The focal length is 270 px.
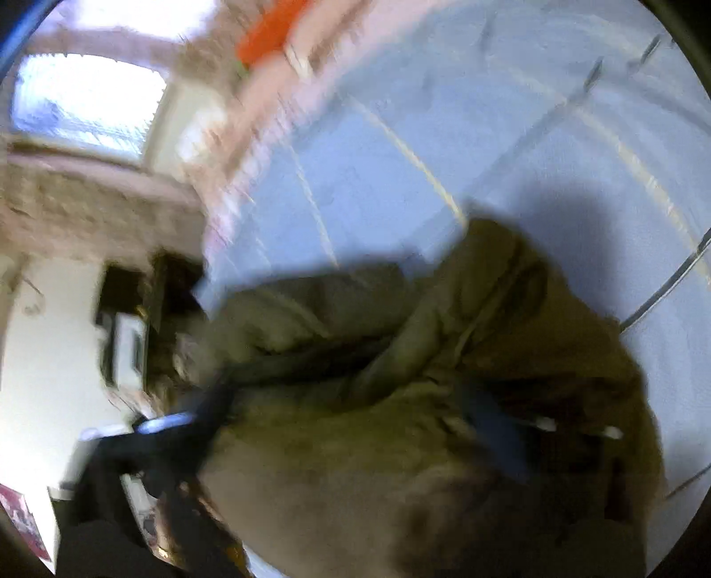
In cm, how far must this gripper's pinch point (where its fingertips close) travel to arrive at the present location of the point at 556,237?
16.3

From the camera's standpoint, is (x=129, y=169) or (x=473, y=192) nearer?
(x=473, y=192)

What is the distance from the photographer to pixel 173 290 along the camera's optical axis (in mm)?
1552

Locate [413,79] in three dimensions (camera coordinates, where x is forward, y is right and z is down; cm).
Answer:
(27.5, 8.1, -27.7)

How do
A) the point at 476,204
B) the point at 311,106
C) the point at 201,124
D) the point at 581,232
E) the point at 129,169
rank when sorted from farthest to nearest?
the point at 129,169 → the point at 201,124 → the point at 311,106 → the point at 476,204 → the point at 581,232

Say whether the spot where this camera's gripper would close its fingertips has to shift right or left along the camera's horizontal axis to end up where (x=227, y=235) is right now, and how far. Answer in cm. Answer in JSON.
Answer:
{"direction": "left", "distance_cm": 35.8}

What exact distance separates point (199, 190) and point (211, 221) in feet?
0.714

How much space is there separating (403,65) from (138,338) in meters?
1.646

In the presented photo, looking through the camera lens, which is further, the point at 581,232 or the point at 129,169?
the point at 129,169

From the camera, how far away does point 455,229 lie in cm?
21.8

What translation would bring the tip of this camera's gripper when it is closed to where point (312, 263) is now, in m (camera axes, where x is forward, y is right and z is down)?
(0.237, -0.053, -0.072)

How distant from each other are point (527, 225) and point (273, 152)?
578 millimetres

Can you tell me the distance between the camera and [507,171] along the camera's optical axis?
18.4 cm

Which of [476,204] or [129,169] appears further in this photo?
[129,169]

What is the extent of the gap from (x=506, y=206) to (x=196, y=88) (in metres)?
1.386

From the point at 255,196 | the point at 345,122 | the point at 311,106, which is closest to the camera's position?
the point at 345,122

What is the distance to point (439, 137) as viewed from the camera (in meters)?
0.240

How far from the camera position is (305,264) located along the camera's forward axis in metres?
0.379

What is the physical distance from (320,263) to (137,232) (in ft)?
5.235

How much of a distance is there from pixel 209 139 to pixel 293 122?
49.9 cm

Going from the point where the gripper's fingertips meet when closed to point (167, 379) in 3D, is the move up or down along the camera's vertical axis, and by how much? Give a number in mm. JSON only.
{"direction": "down", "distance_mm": 463}

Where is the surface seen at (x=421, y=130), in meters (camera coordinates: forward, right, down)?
(0.259, 0.078, -0.177)

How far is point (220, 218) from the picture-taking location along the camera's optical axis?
2.765 ft

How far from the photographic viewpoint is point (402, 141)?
11.00 inches

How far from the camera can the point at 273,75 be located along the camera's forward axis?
70.4 centimetres

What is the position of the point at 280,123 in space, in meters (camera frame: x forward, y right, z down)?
(0.614, -0.188, -0.441)

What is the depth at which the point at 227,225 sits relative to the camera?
74.5cm
